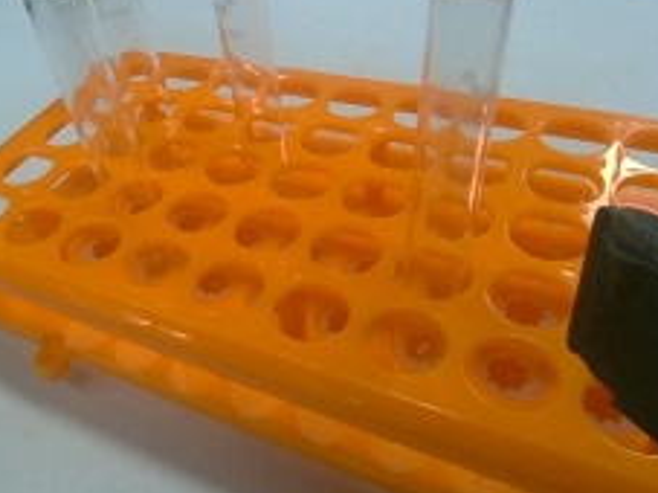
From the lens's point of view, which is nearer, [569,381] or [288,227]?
[569,381]

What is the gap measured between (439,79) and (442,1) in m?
0.02

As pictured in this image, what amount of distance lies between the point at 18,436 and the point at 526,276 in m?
0.15

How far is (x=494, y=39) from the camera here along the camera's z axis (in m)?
0.12

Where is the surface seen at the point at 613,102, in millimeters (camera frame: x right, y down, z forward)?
(122, -63, 300)

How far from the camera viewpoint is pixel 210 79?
236 millimetres

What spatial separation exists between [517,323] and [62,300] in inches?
4.55

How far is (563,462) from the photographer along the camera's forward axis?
0.419ft

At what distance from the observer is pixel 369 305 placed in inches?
6.07

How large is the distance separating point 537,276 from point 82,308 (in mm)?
115

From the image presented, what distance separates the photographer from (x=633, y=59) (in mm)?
325

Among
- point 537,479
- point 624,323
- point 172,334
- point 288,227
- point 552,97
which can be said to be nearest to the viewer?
point 624,323

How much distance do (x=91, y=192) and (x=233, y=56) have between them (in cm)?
6.4

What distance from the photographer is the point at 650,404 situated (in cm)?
8.4

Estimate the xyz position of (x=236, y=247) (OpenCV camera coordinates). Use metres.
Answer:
(-0.025, 0.000, 0.168)

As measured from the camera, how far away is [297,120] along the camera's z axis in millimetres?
211

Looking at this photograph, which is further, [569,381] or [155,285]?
[155,285]

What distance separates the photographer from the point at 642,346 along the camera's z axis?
8.3 centimetres

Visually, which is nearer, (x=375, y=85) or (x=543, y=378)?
(x=543, y=378)

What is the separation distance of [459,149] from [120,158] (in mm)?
102

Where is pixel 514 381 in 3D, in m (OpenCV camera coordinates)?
(0.038, 0.029, 0.143)

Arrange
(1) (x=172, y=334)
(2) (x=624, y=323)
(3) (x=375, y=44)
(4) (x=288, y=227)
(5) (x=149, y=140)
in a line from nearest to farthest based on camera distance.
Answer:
(2) (x=624, y=323) → (1) (x=172, y=334) → (4) (x=288, y=227) → (5) (x=149, y=140) → (3) (x=375, y=44)

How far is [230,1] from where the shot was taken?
171mm
